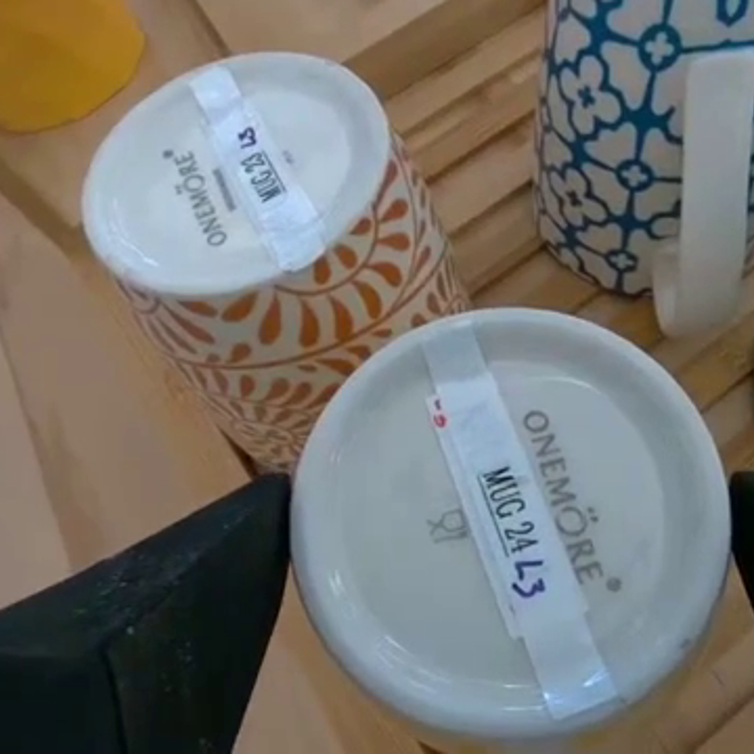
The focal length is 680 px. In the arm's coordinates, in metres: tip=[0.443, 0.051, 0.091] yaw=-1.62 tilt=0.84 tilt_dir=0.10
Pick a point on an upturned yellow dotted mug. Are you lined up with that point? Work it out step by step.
Upturned yellow dotted mug: pixel (509, 514)
Going straight down, the gripper lands at: (519, 495)
Error right in the image ≈ -0.002 m
Error up in the image ≈ -0.006 m
Image right, in the arm's axes = (cos(yaw), sin(yaw)) = (cos(-1.62), sin(-1.62)) = (-0.049, -0.999)
Image up, in the arm's axes = (-sin(yaw), cos(yaw)) = (0.999, -0.049)
Move = error right × image right + error up × image up = -0.002 × (-0.049, -0.999) + (-0.006) × (0.999, -0.049) = (-0.006, 0.002) m
Goal = tip + move = (0.443, 0.051) + (-0.006, 0.002) = (0.437, 0.053) m
Distance to move = √((-0.006)² + 0.002²) = 0.006 m
Lined up (within 0.02 m)? 0.006 < 0.02, so yes
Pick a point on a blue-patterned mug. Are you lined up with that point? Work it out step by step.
Blue-patterned mug: pixel (679, 105)
Going straight down, the gripper lands at: (519, 495)
Error right in the image ≈ 0.042 m
Error up in the image ≈ 0.102 m
Image right, in the arm's axes = (cos(yaw), sin(yaw)) = (cos(-1.62), sin(-1.62)) = (-0.049, -0.999)
Image up, in the arm's axes = (-sin(yaw), cos(yaw)) = (0.999, -0.049)
Move = error right × image right + error up × image up = 0.042 × (-0.049, -0.999) + 0.102 × (0.999, -0.049) = (0.100, -0.047) m
Goal = tip + move = (0.443, 0.051) + (0.100, -0.047) = (0.543, 0.004) m
Distance to move = √(0.100² + (-0.047)²) = 0.110 m
Lined up (within 0.02 m)? 0.110 ≥ 0.02, so no
